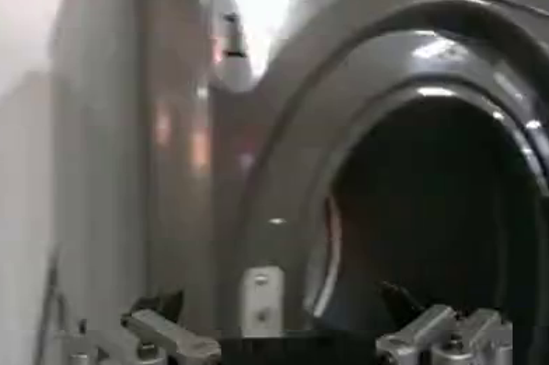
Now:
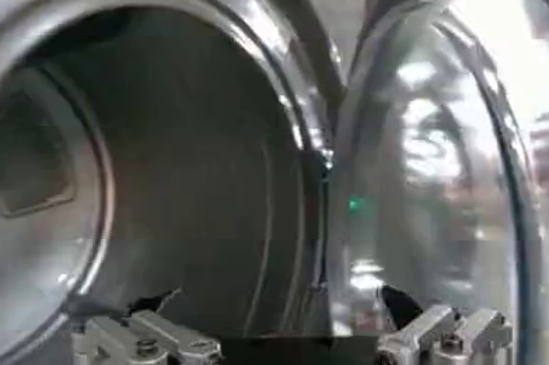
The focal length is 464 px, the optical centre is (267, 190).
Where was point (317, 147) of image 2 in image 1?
out of view
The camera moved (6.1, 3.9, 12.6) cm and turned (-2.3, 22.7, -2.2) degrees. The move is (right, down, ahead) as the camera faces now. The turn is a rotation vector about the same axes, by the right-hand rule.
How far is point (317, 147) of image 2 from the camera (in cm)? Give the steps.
In image 1: out of view, so can't triangulate
Depth by eye ≈ 59.5 cm
